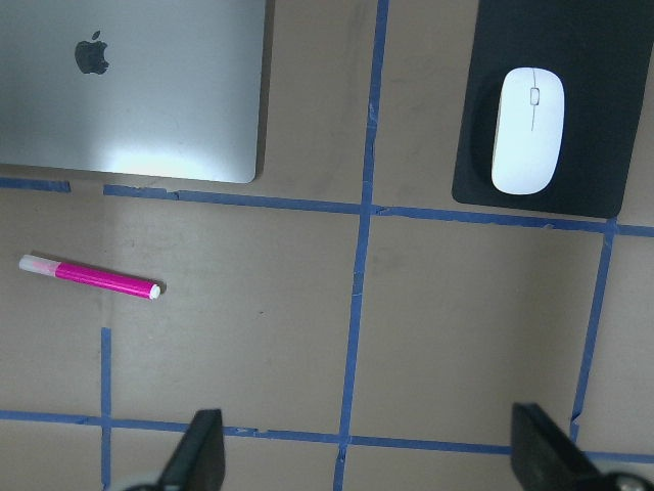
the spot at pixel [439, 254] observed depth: 46.0 centimetres
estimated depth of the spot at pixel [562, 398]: 48.5 centimetres
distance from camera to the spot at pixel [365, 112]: 43.7 centimetres
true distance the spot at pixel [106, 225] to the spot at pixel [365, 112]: 26.8 centimetres
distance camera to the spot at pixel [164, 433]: 48.8 centimetres
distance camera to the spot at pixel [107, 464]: 49.4 centimetres
